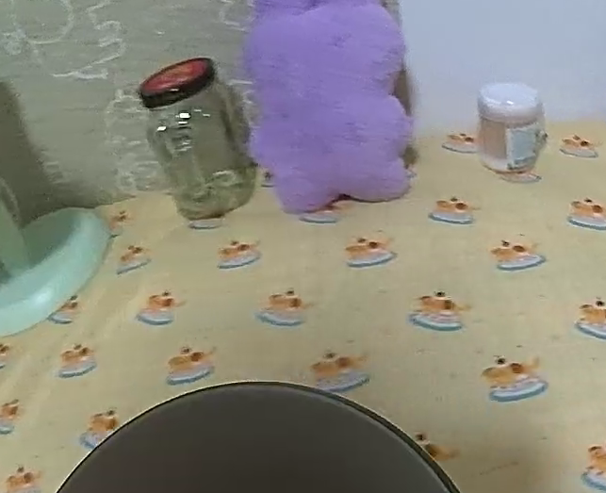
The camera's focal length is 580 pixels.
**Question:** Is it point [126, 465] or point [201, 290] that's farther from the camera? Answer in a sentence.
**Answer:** Between point [126, 465] and point [201, 290], the more distant from the lens is point [201, 290].

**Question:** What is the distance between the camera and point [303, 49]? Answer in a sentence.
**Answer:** The estimated depth of point [303, 49] from the camera is 18.2 in.

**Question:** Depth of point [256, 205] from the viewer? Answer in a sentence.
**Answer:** Point [256, 205] has a depth from the camera of 22.0 in.

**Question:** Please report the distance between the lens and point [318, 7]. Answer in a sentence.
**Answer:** Looking through the camera, point [318, 7] is about 18.8 in away.

